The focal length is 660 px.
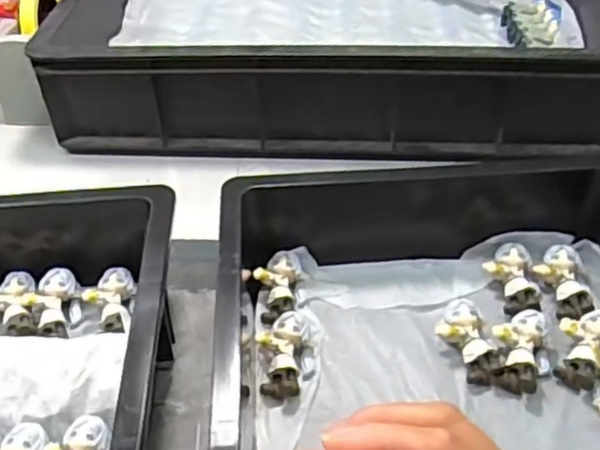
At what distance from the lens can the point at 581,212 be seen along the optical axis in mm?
524

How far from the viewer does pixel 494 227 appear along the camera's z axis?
0.561 metres

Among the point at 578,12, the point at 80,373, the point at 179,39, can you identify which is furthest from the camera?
the point at 179,39

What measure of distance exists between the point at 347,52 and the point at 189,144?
0.192 m

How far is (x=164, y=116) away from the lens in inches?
25.62

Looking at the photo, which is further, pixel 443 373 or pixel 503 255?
pixel 503 255

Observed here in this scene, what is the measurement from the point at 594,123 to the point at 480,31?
0.209 metres

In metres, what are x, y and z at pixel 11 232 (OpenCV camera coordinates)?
(-0.245, 0.007, 0.560)

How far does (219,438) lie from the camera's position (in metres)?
0.348

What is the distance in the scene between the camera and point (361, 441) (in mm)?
239

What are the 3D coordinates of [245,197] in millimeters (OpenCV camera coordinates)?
(-41, -21, 495)

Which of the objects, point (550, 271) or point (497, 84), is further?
point (497, 84)

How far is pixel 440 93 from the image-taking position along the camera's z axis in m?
0.606

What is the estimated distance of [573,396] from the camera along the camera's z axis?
458 mm

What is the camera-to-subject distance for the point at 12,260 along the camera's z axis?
1.742 feet

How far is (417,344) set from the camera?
1.607 ft

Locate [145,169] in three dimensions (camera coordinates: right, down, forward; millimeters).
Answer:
(-158, -57, 671)

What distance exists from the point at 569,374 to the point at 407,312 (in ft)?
0.389

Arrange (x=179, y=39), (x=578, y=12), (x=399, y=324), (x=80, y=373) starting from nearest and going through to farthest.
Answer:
(x=80, y=373)
(x=399, y=324)
(x=578, y=12)
(x=179, y=39)

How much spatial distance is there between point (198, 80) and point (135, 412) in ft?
1.168

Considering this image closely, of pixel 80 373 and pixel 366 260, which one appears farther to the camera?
pixel 366 260

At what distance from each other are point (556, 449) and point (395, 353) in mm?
119

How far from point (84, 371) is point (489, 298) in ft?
1.004
